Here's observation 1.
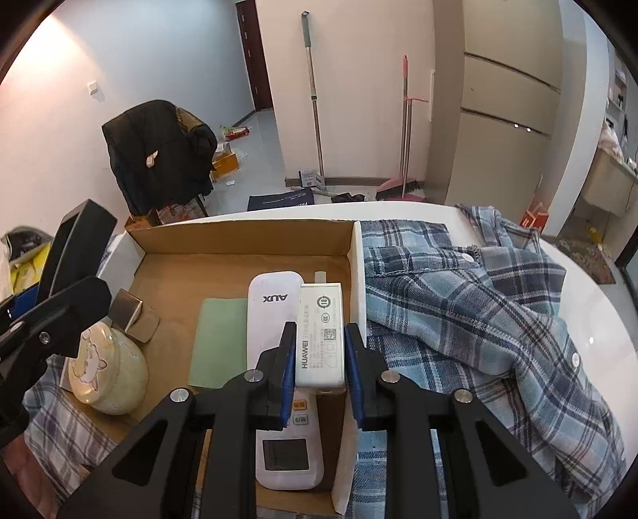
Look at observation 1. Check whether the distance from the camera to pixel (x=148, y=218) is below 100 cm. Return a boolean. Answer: False
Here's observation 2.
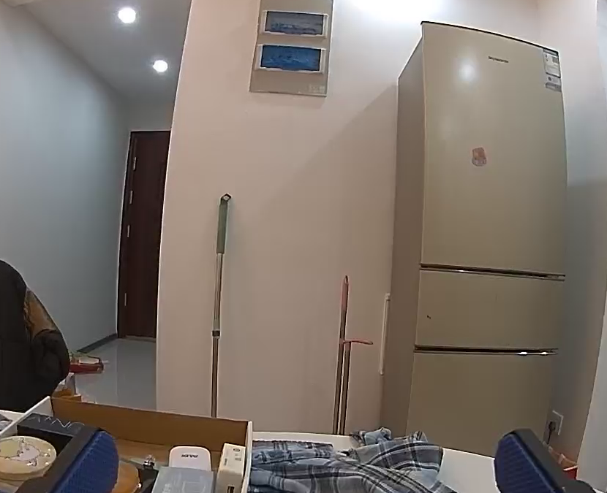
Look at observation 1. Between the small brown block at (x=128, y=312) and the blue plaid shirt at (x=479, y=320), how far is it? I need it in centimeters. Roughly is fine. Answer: 26 cm.
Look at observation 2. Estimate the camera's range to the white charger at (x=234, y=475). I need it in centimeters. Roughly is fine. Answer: 33 cm.
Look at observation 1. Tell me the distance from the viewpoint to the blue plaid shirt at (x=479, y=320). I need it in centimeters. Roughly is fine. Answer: 13 cm.
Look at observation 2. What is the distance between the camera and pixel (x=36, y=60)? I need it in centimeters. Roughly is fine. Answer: 251 cm.
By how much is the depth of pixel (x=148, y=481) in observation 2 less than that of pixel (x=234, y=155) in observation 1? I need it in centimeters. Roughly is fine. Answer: 159 cm.
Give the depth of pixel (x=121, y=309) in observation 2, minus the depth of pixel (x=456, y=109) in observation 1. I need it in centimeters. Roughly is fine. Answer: 365 cm.
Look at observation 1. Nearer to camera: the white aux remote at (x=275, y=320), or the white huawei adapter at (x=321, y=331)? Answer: The white huawei adapter.
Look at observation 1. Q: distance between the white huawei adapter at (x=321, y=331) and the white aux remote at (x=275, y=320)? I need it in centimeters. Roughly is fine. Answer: 6 cm.
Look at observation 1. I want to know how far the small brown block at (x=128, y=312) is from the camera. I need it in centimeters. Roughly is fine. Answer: 15 cm.
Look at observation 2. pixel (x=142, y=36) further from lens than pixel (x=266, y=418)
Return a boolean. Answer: True
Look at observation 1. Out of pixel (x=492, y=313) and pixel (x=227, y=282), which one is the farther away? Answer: Pixel (x=227, y=282).
